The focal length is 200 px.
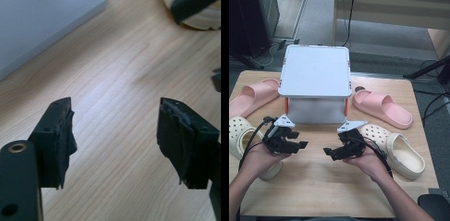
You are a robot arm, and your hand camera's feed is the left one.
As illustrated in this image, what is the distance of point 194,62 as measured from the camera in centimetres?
24.2

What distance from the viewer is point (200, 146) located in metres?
0.076

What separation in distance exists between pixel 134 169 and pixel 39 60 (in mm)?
142

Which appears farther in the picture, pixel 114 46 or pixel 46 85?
pixel 114 46

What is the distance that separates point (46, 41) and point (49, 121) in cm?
15.2

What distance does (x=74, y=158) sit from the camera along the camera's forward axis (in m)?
0.170

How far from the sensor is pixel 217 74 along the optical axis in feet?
0.454

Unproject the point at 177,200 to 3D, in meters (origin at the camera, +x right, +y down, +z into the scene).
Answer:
(0.056, 0.077, 0.174)

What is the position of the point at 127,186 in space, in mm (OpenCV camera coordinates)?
(14, 64, 170)

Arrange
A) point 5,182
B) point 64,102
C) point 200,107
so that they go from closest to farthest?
1. point 5,182
2. point 64,102
3. point 200,107

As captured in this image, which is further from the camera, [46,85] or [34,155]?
[46,85]

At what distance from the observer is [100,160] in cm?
17.4

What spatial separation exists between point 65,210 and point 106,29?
0.637 feet

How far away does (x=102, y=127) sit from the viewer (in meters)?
0.186

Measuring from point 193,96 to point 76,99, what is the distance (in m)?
0.125

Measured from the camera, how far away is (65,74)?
0.202 m

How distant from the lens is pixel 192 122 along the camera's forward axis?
0.081 m

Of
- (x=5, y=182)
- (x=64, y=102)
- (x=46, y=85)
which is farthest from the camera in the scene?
(x=46, y=85)

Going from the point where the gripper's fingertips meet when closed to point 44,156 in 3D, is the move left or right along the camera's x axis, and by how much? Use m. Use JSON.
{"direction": "left", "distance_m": 0.027}

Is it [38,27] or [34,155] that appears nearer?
[34,155]

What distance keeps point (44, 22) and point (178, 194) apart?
8.45 inches

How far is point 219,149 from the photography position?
75 millimetres

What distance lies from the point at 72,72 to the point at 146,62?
85 millimetres

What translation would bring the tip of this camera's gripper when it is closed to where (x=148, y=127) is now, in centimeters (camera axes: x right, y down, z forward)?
(3.5, 1.4, 8.4)

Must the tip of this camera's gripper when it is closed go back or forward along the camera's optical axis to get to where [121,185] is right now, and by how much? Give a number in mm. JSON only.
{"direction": "forward", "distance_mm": 57}

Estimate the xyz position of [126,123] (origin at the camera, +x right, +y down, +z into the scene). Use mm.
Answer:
(15, 13, 193)

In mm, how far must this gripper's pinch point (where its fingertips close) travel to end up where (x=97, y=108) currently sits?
83
